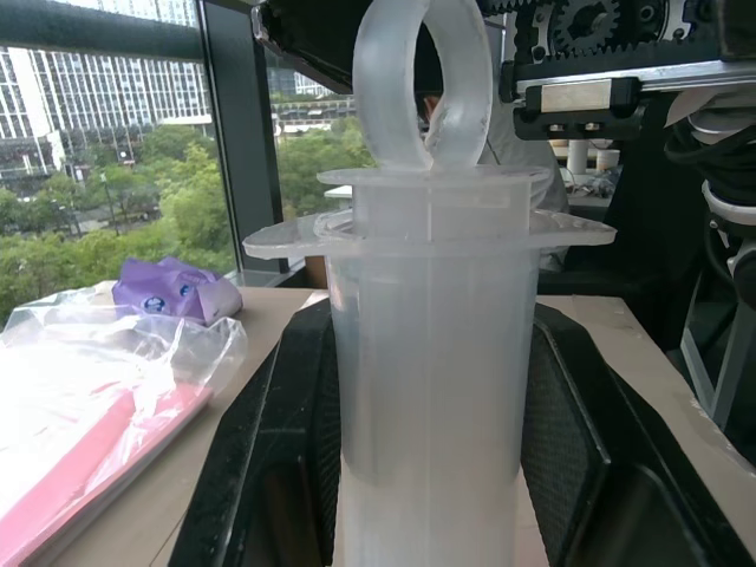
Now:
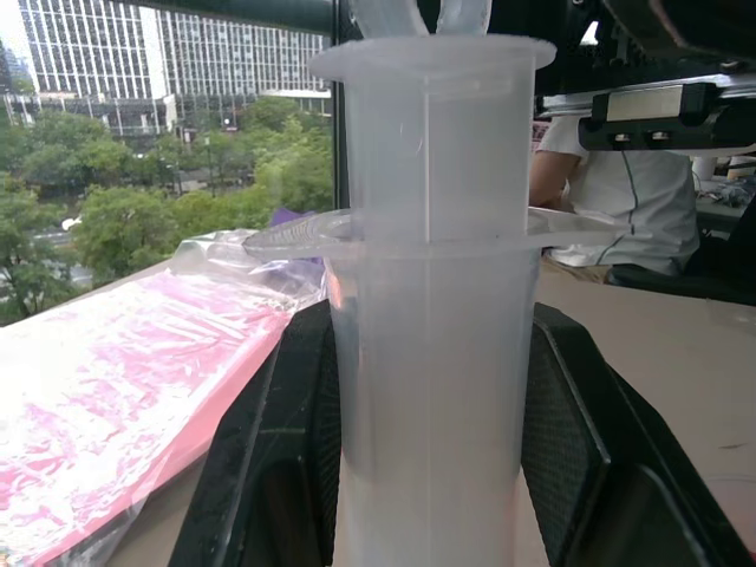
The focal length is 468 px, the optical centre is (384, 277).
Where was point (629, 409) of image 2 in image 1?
on the gripper
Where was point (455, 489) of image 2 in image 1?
moved
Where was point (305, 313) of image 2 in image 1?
on the gripper
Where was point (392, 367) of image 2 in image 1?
moved
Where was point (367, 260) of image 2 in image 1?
moved
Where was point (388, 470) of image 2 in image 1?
moved
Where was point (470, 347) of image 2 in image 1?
moved
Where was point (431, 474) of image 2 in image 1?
moved
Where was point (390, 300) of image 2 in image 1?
moved
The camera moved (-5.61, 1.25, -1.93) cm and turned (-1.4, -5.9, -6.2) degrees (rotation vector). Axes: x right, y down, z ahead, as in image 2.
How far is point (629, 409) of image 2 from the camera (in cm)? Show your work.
Match in image 1: it moves with the camera, so can't triangulate
Estimated depth ≈ 6.2 cm
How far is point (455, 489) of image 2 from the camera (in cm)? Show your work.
Match in image 1: it moved, so can't triangulate
Estimated depth ≈ 8.0 cm
